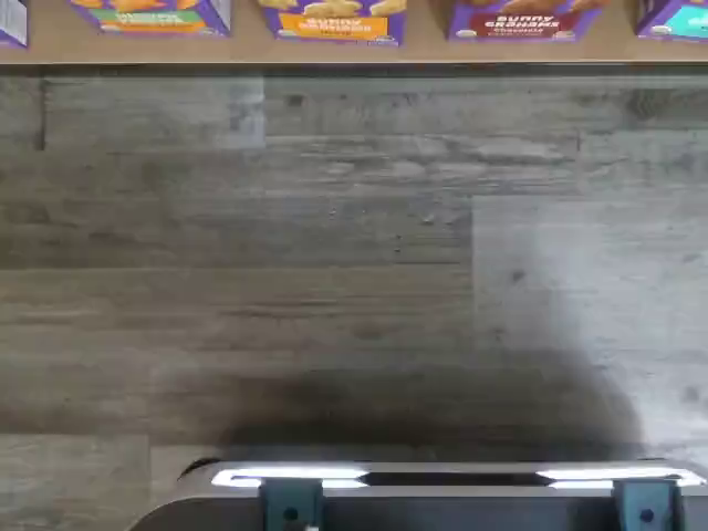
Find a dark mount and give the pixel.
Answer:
[292, 502]

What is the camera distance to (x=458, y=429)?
791mm

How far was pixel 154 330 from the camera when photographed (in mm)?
800

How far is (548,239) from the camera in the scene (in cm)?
78.8

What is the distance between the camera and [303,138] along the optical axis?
794mm

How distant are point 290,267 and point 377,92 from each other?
0.761ft

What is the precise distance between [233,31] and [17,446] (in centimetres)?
54.9

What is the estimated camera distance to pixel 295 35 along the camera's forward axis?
70.4 centimetres

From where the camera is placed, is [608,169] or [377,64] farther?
[608,169]

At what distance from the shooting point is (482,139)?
31.10 inches

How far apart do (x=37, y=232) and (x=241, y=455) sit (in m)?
0.360

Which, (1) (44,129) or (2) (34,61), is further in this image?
(1) (44,129)

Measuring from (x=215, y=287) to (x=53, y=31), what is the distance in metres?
0.327

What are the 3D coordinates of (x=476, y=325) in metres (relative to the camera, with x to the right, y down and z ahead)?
(0.134, 0.057, 0.791)

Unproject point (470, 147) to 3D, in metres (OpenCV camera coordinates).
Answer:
(0.127, -0.154, 0.790)

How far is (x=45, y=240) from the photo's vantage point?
80.2 centimetres

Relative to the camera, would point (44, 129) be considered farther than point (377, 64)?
Yes

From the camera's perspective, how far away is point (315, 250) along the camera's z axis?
794 millimetres
